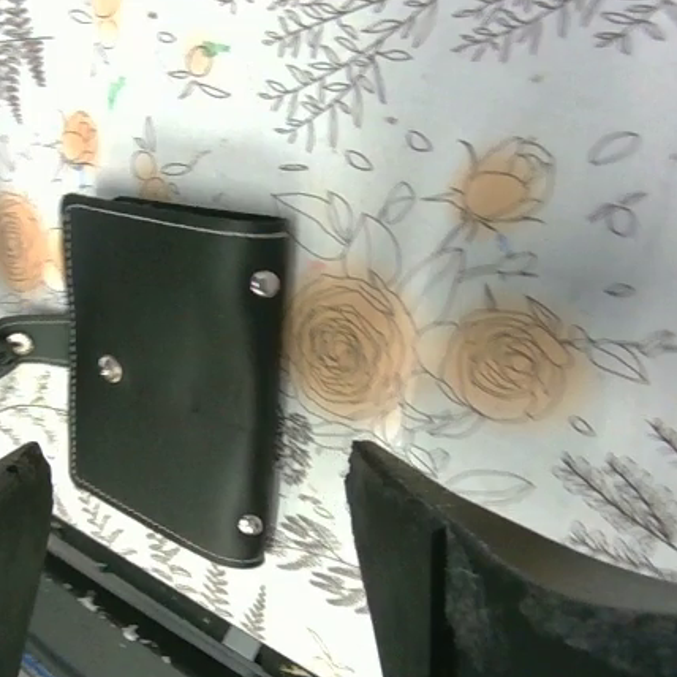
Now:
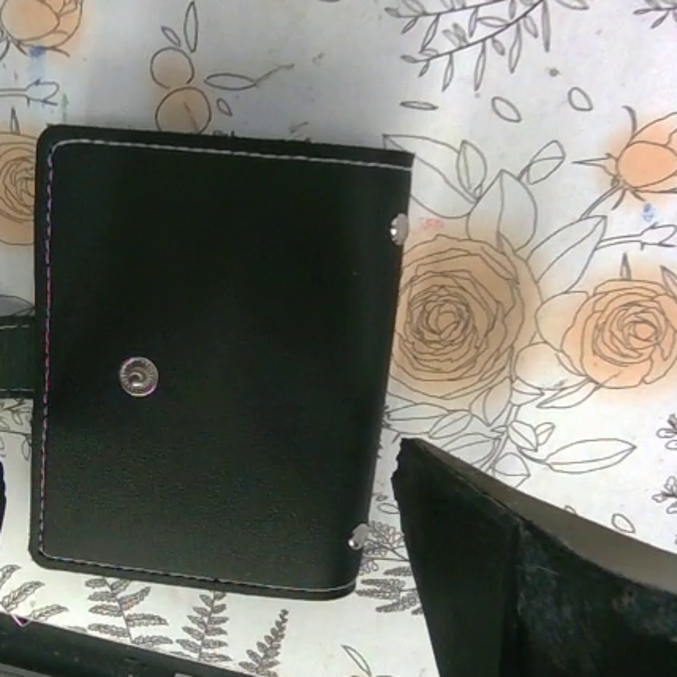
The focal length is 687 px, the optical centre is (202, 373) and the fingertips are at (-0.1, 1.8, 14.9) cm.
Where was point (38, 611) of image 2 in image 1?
[124, 550]
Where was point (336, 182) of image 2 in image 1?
[207, 245]
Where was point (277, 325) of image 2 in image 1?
[191, 352]
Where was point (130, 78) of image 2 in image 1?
[123, 175]
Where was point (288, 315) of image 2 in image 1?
[197, 346]
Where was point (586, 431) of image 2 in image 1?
[479, 462]
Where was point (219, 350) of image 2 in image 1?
[156, 359]
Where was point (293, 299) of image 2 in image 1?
[198, 334]
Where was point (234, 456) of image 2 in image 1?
[177, 448]
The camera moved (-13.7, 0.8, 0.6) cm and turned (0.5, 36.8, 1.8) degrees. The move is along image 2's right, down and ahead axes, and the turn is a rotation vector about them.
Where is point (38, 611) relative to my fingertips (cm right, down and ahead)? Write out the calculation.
In image 1: (124, 550)
Lens distortion: small
Without the rotation = (124, 550) rotated by (-0.5, -36.8, -1.8) degrees = (-437, 634)
Shift in x = -437 - 38 = -475 px
Pixels from centre = -437 - 202 = -639 px
Depth = (focal length · move right - pixels from centre · move ahead) / shift = (687 · (-13.7) - (-639) · 0.6) / (-475) = (-9411.9 - (-383.4)) / (-475) = -9028.5 / (-475) = 19.0 cm
Right of the camera = (x - centre x) · depth / focal length = (38 - 202) · 19.0 / 687 = -4.5 cm
Down from the camera = (y - centre y) · depth / focal length = (611 - 373) · 19.0 / 687 = 6.6 cm
From the fingertips = (right, down, depth) - fingertips = (-4.5, 6.6, 19.0) - (-0.1, 1.8, 14.9) = (-4.4, 4.8, 4.1) cm
Between the fingers? no
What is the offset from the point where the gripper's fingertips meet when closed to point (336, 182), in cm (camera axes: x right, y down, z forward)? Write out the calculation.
In image 1: (207, 245)
Lens distortion: small
Without the rotation = (207, 245) rotated by (-0.5, -36.8, -1.8) degrees = (-309, 229)
Shift in x = -309 - 336 = -645 px
Pixels from centre = -309 - 202 = -511 px
Depth = (focal length · move right - pixels from centre · move ahead) / shift = (687 · (-13.7) - (-511) · 0.6) / (-645) = (-9411.9 - (-306.6)) / (-645) = -9105.3 / (-645) = 14.1 cm
Right of the camera = (x - centre x) · depth / focal length = (336 - 202) · 14.1 / 687 = 2.8 cm
Down from the camera = (y - centre y) · depth / focal length = (182 - 373) · 14.1 / 687 = -3.9 cm
From the fingertips = (right, down, depth) - fingertips = (2.8, -3.9, 14.1) - (-0.1, 1.8, 14.9) = (2.9, -5.7, -0.8) cm
Between the fingers? no
